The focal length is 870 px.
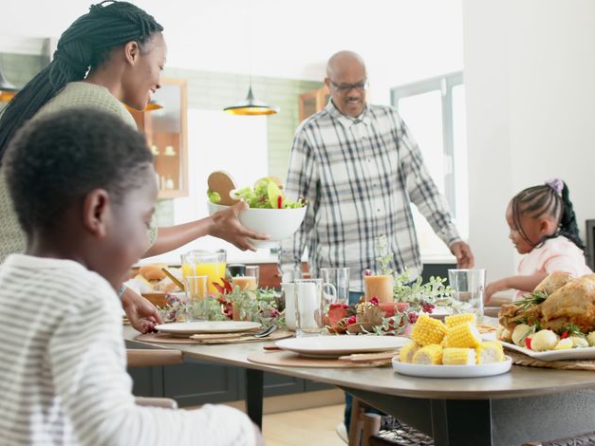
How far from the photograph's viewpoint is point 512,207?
9.54 feet

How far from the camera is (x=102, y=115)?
0.93 metres

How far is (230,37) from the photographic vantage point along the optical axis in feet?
25.3

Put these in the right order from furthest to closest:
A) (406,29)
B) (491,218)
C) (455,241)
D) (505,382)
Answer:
(406,29) → (491,218) → (455,241) → (505,382)

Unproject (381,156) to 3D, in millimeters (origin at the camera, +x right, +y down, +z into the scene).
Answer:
(310, -248, 3241)

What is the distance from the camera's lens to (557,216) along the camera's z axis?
2895 mm

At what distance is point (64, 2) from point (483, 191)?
4121mm

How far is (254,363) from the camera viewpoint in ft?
4.72

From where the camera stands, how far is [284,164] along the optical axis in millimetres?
9127

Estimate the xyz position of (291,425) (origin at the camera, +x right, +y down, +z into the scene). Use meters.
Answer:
(-0.03, 1.02, 4.41)

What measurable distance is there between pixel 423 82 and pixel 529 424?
7.23 meters

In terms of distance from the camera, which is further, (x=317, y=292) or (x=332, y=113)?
(x=332, y=113)

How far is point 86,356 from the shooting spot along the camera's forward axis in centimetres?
80

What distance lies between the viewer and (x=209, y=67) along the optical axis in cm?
860

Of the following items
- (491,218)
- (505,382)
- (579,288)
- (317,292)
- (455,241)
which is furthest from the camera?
(491,218)

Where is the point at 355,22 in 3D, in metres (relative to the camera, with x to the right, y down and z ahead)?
(0.47, -1.63, 7.12)

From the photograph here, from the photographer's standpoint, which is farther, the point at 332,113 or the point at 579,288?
the point at 332,113

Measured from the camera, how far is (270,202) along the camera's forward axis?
215 cm

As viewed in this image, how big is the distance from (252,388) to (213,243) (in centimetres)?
630

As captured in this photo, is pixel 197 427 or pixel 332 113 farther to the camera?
pixel 332 113

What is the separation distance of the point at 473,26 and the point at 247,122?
5.33 metres

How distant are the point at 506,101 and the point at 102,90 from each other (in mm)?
2315

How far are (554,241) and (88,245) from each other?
7.01 ft
